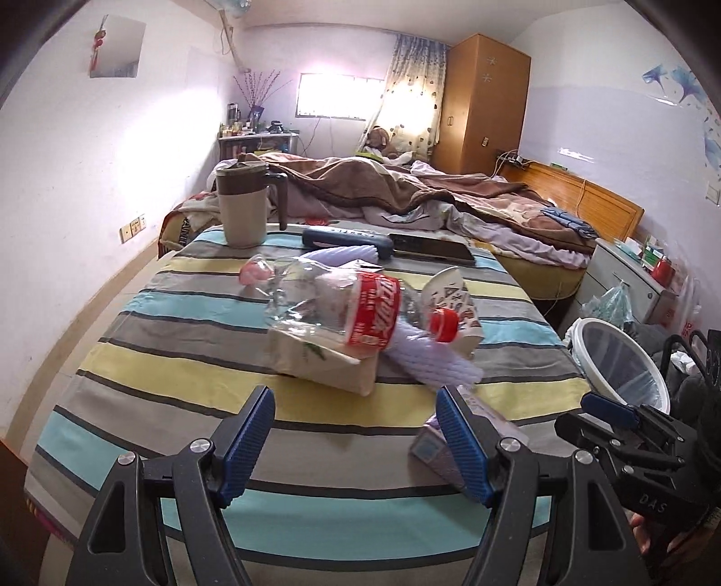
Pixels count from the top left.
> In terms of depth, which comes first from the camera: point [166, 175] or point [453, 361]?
Point [453, 361].
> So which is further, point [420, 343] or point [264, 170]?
Point [264, 170].
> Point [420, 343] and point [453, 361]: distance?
1.3 inches.
